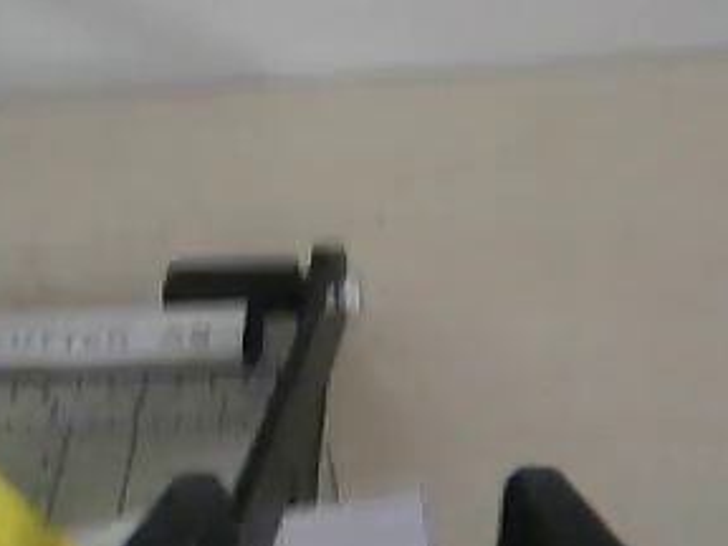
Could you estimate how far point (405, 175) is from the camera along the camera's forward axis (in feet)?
1.448

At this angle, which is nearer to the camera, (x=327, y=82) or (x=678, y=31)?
(x=678, y=31)

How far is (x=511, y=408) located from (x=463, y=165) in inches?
3.98

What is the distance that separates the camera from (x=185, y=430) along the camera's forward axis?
350mm

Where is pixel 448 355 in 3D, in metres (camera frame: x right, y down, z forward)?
(0.027, 0.026, 0.393)

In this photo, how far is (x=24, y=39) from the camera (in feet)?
1.572

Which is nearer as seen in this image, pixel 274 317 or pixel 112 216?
pixel 274 317

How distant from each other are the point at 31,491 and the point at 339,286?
0.105 m

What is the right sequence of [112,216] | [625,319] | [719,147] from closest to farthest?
[625,319] < [719,147] < [112,216]

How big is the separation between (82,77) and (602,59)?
0.204 metres

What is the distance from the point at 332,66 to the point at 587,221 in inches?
4.86

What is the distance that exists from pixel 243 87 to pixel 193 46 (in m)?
0.026

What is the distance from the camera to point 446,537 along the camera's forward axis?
35.6 cm

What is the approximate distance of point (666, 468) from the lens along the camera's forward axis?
0.355 m

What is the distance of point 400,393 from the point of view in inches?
15.25

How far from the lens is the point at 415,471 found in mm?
371

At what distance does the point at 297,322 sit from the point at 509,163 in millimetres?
113

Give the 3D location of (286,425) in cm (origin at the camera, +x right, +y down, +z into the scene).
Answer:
(-2.0, 4.0, 32.5)

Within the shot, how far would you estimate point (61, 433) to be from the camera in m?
0.357

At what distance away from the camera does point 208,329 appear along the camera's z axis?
1.181 ft

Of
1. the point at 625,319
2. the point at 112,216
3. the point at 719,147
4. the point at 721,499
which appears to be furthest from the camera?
the point at 112,216

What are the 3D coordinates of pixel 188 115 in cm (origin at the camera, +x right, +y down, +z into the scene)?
(-6.8, -6.1, 48.2)

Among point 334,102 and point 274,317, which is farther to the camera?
point 334,102
